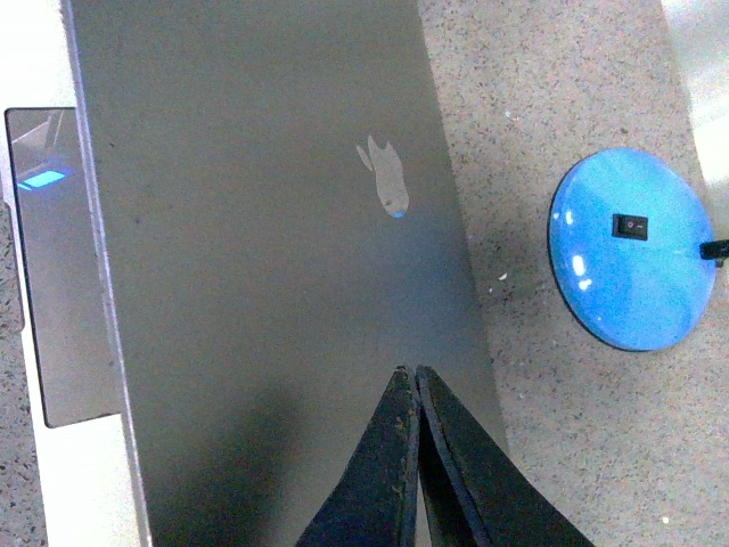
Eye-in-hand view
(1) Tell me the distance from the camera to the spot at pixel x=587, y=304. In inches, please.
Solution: 11 in.
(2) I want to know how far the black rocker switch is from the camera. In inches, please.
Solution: 11 in.
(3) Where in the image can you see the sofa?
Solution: No sofa visible.
